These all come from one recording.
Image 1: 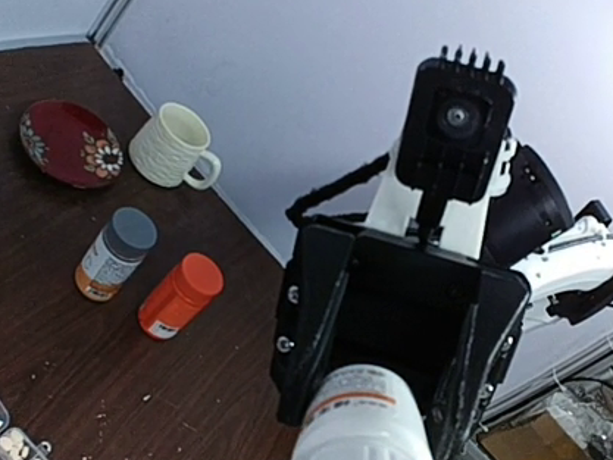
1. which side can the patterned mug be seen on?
left
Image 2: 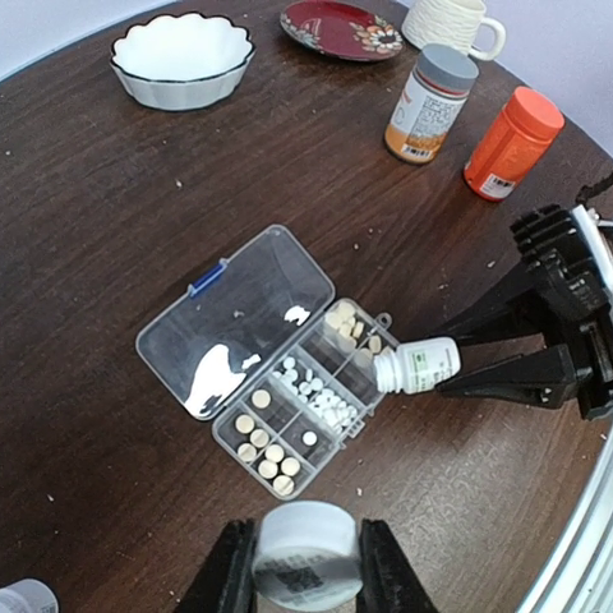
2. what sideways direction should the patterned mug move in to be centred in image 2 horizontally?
left
